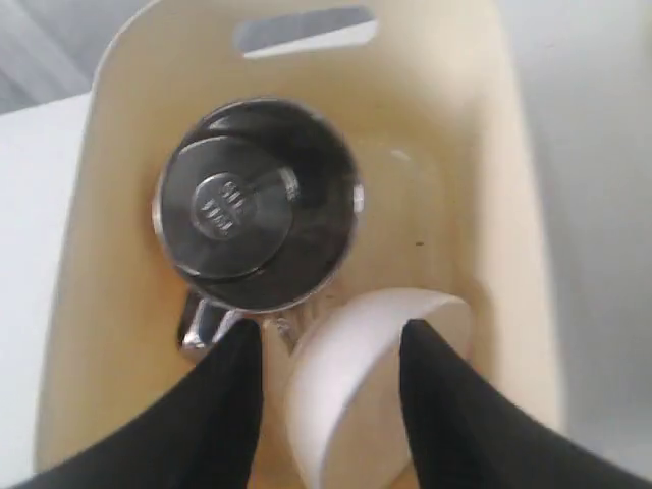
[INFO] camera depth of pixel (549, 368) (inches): 6.8
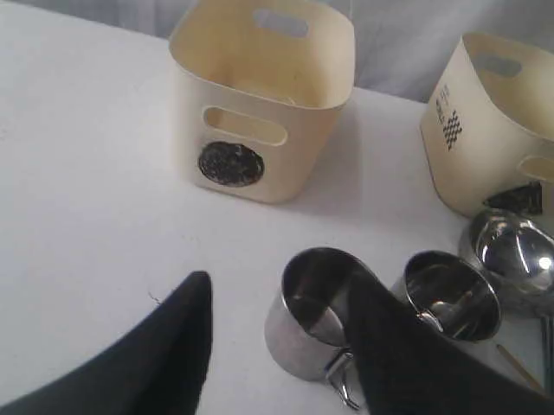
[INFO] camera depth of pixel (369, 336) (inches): 4.5
